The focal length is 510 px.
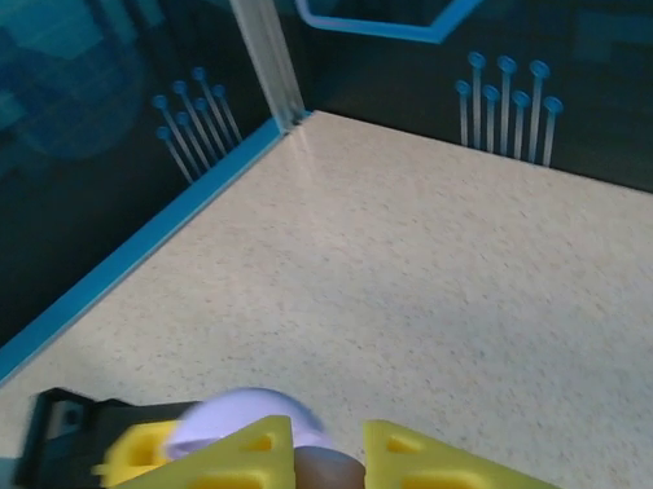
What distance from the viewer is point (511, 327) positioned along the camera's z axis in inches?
19.00

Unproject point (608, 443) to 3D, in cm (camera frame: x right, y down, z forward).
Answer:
(22.3, 15.7, 39.4)

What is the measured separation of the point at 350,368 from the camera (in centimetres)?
49.3

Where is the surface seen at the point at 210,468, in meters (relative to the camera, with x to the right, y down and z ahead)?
(-0.016, 0.032, 0.070)

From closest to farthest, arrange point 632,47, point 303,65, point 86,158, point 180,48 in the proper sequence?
point 632,47
point 86,158
point 180,48
point 303,65

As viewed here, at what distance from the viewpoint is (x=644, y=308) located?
0.465 metres

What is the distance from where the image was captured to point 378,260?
0.579 meters

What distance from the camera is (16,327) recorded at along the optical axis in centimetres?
65.2

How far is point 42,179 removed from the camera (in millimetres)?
616

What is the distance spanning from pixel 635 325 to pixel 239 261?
430mm

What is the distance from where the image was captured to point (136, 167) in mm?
707

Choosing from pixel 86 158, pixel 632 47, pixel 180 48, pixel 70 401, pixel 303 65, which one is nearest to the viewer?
pixel 70 401

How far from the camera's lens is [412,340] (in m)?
0.498

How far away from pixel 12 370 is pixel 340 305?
414 millimetres

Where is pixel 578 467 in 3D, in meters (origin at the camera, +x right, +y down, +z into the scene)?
(0.195, 0.173, 0.387)

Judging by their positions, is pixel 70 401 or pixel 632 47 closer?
pixel 70 401

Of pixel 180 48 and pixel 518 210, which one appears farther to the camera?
pixel 180 48

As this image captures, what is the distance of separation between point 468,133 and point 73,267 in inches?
22.04

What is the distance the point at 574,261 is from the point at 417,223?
17.5 cm

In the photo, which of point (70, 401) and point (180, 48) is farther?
point (180, 48)

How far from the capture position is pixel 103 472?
0.159 meters

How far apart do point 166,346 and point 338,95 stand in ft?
1.486

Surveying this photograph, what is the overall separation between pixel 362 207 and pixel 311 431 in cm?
52.2
